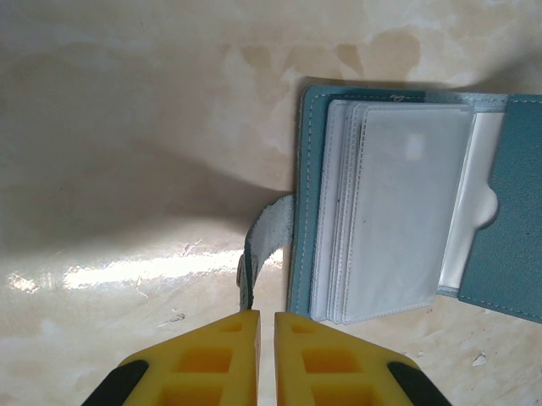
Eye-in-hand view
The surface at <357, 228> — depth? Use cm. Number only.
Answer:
13.8
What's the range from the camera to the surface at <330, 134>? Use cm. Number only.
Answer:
12.3
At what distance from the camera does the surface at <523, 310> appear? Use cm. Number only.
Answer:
15.8
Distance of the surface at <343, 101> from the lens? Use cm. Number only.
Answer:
12.1
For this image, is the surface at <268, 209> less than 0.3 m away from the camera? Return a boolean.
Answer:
true
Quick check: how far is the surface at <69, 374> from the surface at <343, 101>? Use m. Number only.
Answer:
0.143
